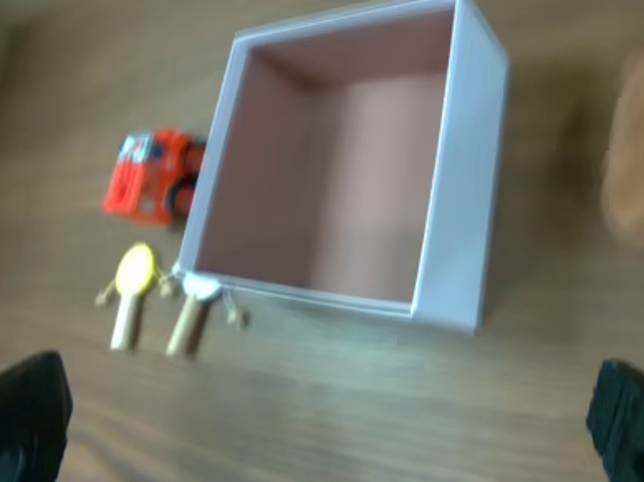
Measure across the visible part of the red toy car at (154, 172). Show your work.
Real size: about 8.9 cm
Opposite edges: (142, 222), (165, 130)
Apparent size = sqrt((165 - 142)^2 + (222 - 130)^2) = 95 px
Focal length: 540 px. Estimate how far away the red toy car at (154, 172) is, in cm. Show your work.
Distance = focal length * real size / apparent size = 540 * 8.9 / 95 = 50.6 cm
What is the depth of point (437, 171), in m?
0.29
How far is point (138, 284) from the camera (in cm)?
53.1
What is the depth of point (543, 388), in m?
0.31
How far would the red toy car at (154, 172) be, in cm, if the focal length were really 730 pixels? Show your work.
Distance = focal length * real size / apparent size = 730 * 8.9 / 95 = 68.4 cm
